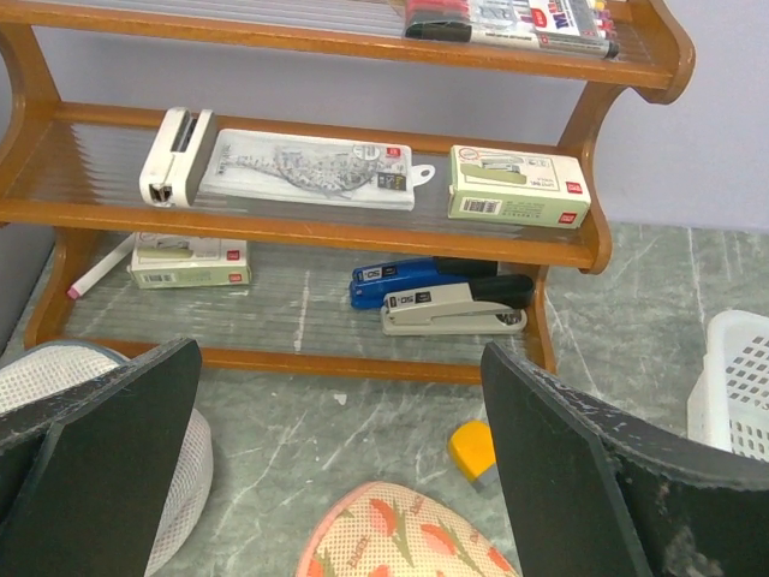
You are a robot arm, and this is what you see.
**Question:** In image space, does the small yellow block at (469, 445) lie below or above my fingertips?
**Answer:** below

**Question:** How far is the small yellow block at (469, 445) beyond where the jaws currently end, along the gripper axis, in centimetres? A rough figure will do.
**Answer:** 10

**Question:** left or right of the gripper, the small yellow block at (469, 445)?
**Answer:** right

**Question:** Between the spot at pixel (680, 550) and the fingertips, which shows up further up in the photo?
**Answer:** the fingertips

